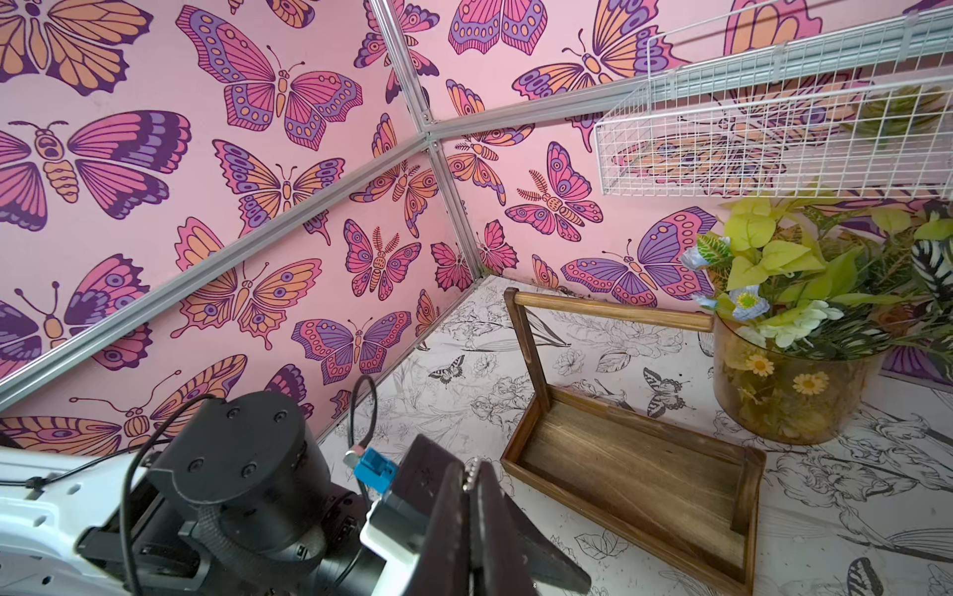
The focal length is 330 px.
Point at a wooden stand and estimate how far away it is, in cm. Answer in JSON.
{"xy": [666, 485], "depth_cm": 44.9}
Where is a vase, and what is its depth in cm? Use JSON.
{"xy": [792, 398], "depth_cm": 39.0}
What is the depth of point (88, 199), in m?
0.488
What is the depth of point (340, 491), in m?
0.228
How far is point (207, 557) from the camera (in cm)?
19.3
